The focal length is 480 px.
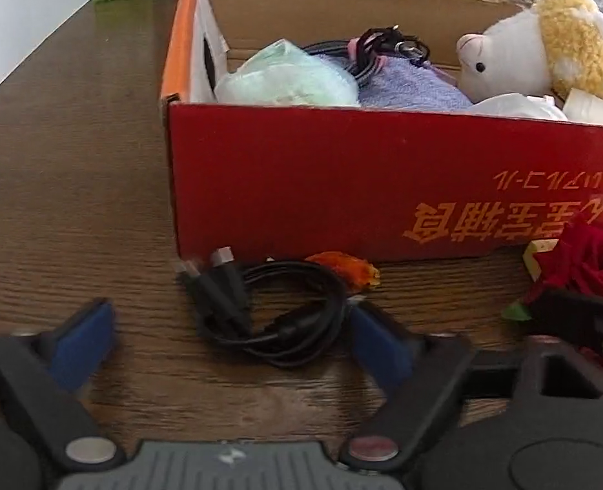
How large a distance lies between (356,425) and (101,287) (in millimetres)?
106

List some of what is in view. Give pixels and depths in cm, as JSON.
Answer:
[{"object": "worktop", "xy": [31, 173], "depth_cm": 22.1}]

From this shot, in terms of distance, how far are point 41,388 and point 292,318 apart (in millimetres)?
97

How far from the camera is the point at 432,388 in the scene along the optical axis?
0.08 m

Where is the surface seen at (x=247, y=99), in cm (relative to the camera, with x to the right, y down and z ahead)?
(-2.0, -5.6, 17.9)

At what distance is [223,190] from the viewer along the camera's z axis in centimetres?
15.7

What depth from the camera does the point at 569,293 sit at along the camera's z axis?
0.493ft

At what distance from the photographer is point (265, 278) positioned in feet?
0.61

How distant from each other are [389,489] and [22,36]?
29.91 inches

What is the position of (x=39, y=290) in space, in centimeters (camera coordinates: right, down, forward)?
(-10.1, 2.0, 16.8)

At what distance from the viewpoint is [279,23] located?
13.22 inches

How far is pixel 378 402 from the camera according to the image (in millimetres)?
152

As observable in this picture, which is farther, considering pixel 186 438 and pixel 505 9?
pixel 505 9

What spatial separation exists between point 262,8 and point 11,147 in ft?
0.67

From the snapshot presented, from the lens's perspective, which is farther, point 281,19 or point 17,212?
point 281,19

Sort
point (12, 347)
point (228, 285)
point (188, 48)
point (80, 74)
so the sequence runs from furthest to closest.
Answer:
1. point (80, 74)
2. point (188, 48)
3. point (228, 285)
4. point (12, 347)

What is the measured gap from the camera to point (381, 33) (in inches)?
9.07

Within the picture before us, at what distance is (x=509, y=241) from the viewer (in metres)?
0.20
